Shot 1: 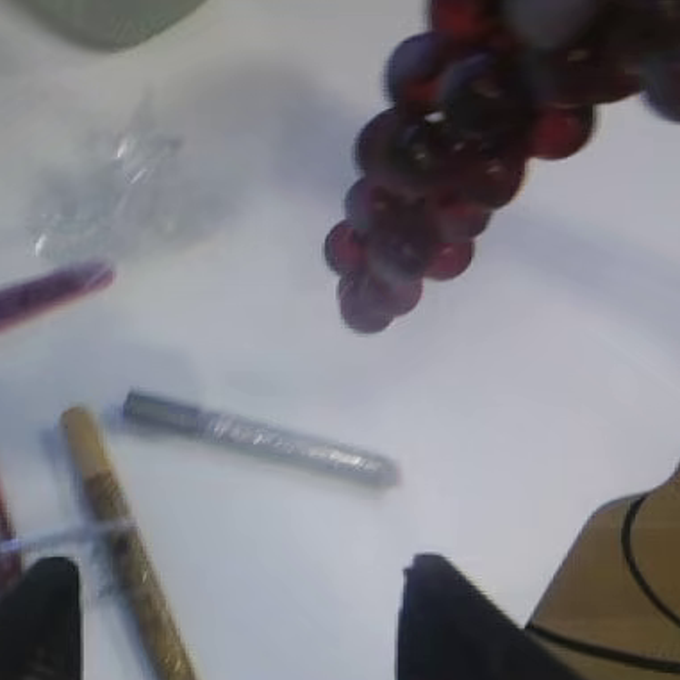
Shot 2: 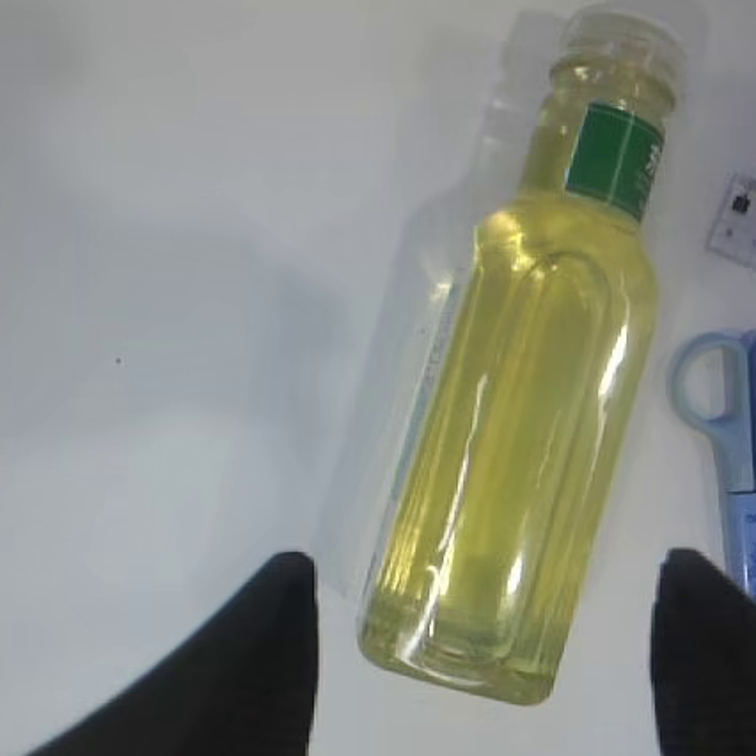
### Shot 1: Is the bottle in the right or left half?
left

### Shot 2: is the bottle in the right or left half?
right

